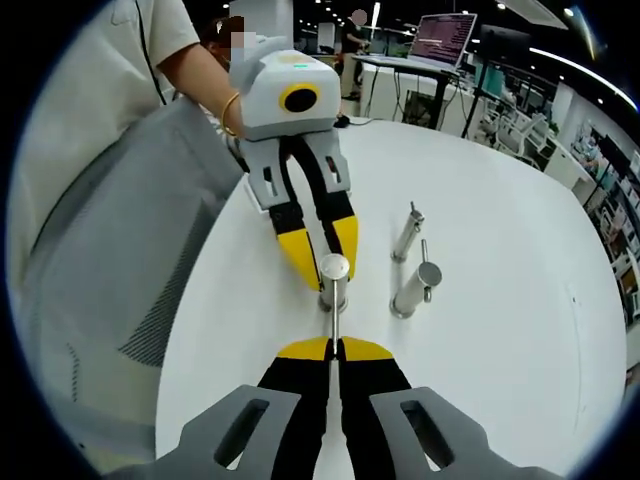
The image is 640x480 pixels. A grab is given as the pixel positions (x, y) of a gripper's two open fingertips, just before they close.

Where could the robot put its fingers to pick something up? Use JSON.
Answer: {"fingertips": [[391, 246], [422, 230]]}

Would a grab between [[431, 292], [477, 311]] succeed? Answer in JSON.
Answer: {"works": false, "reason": "finger_hits_object"}

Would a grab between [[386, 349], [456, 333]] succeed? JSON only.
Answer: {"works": false, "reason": "misses"}

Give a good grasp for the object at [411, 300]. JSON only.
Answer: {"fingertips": [[379, 296], [446, 290]]}

